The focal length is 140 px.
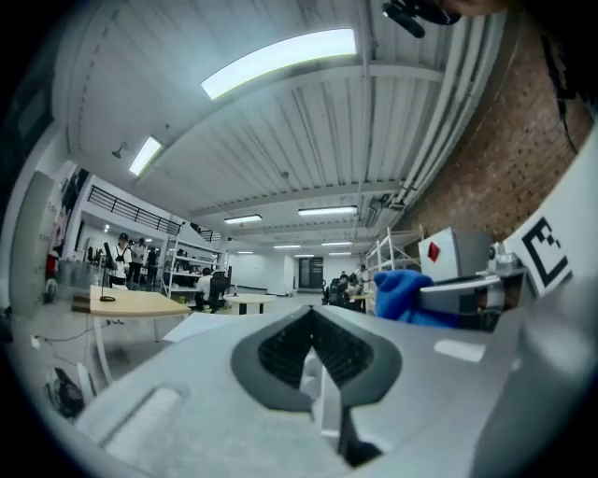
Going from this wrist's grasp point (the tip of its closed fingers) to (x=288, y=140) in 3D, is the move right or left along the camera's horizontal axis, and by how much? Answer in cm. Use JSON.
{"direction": "left", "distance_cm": 21.5}

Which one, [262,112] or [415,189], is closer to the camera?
[262,112]

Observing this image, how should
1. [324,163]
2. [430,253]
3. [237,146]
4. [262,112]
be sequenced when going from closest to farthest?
[430,253]
[262,112]
[237,146]
[324,163]

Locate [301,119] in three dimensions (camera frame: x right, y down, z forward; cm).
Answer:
(-3.7, -128.8, 127.8)

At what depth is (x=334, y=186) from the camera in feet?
7.997

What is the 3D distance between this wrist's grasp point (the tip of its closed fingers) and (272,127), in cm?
186.0

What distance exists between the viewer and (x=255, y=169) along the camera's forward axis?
205.7 cm

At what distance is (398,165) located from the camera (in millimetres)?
1786

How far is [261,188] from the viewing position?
2.554m

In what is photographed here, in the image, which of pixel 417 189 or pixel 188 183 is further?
pixel 188 183

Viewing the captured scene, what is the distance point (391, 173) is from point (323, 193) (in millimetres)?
1227

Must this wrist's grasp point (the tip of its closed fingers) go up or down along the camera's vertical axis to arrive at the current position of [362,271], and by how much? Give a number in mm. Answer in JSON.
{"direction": "down", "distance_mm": 1027}

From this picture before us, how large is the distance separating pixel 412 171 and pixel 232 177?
2.785 m

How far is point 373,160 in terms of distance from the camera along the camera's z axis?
5.808 feet

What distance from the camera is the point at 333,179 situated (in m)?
2.293

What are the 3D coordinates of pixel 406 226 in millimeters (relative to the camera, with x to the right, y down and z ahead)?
(2155, -213, 2567)

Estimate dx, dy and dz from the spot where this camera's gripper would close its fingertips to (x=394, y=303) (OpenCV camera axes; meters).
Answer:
(0.104, 0.031, 0.037)

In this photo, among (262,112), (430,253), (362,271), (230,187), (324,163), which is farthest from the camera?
(362,271)

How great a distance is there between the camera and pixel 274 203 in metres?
2.772

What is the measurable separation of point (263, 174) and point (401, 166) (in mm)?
2215

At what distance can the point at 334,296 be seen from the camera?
3.015m

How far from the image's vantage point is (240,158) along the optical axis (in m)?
1.797

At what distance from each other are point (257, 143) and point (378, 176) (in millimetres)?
1950

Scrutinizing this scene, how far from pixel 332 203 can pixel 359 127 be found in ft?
5.942

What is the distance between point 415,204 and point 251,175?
9.844 ft

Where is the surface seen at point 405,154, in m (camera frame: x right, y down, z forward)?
(1.420, -1.165, 1.560)
